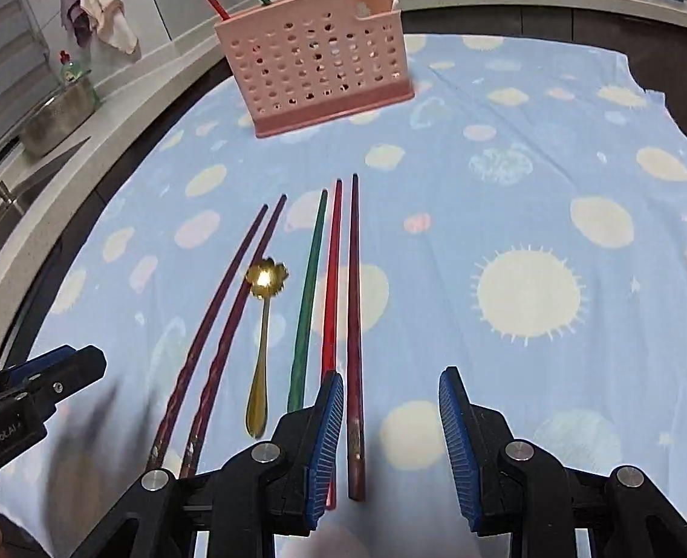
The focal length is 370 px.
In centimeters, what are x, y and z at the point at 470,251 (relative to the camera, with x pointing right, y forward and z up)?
(7.8, 22.3, 1.7)

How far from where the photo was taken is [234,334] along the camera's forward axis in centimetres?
23.3

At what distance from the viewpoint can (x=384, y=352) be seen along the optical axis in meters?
0.197

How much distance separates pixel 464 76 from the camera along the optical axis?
390mm

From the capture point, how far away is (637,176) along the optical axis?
226 millimetres

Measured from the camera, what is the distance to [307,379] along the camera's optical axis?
199 mm

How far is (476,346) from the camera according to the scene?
0.603 feet

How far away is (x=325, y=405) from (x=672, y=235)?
256 millimetres

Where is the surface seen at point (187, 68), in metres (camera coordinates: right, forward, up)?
(-0.330, 0.631, 0.425)

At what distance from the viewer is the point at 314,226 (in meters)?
0.276

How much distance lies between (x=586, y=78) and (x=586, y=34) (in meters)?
0.442

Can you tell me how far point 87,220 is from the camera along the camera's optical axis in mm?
450

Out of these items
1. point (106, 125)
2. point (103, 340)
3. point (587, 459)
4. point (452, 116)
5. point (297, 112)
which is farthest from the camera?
point (106, 125)

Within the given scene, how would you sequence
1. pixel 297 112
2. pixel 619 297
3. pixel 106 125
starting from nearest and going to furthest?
pixel 619 297, pixel 297 112, pixel 106 125

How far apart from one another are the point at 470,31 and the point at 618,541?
872mm

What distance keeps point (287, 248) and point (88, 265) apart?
26.8 centimetres

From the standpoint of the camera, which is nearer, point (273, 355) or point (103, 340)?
point (273, 355)

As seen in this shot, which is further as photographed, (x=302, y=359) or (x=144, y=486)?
(x=302, y=359)

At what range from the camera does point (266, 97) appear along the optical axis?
0.367 m

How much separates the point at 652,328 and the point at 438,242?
14.5cm

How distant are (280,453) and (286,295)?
0.168 metres

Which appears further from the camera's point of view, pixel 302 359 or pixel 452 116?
pixel 452 116

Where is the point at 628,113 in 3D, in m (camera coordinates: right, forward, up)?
(0.291, 0.281, 0.180)
